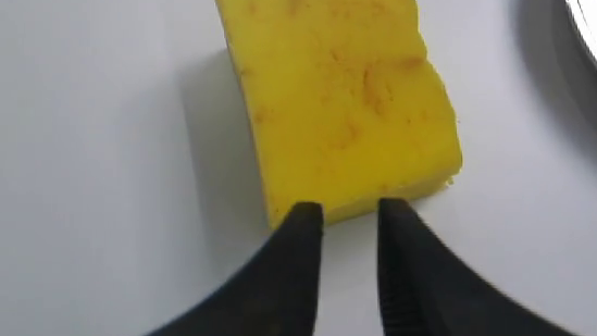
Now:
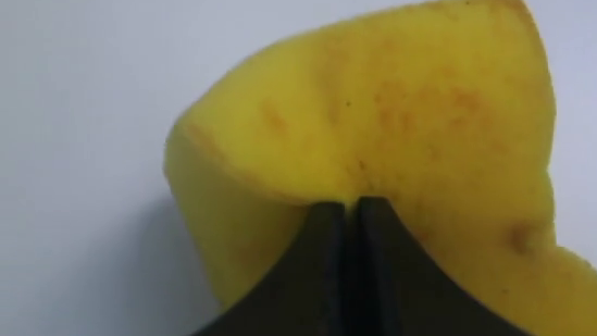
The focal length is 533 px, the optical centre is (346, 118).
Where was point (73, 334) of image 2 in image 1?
[197, 140]
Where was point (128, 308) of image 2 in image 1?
[224, 127]
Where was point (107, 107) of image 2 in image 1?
[192, 25]
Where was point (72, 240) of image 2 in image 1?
[187, 95]
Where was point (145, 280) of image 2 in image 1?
[231, 113]
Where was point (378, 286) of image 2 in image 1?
on the gripper
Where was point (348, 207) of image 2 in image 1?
on the gripper
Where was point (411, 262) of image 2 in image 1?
on the gripper
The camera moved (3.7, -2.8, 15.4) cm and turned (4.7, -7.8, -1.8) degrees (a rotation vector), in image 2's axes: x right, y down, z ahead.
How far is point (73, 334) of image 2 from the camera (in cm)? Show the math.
In image 1: (197, 140)
Lens distortion: small
Corrected for the turn = (197, 140) rotated by (-4.7, 7.8, 1.8) degrees = (271, 179)
Disparity in x = 271 − 73 = 198 px
Pixels from centre = 271 − 346 = -75 px
Depth = (focal length × move right − pixels from centre × move ahead) / disparity = (533 × 3.7 − (-75) × 15.4) / 198 = (1972.1 − (-1155)) / 198 = 3127.1 / 198 = 15.8 cm
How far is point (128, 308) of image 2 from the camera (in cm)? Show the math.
In image 1: (224, 127)
Lens distortion: small
Corrected for the turn = (224, 127) rotated by (-4.7, 7.8, 1.8) degrees = (297, 168)
Disparity in x = 297 − 128 = 169 px
Pixels from centre = 297 − 346 = -49 px
Depth = (focal length × move right − pixels from centre × move ahead) / disparity = (533 × 3.7 − (-49) × 15.4) / 169 = (1972.1 − (-754.6)) / 169 = 2726.7 / 169 = 16.1 cm
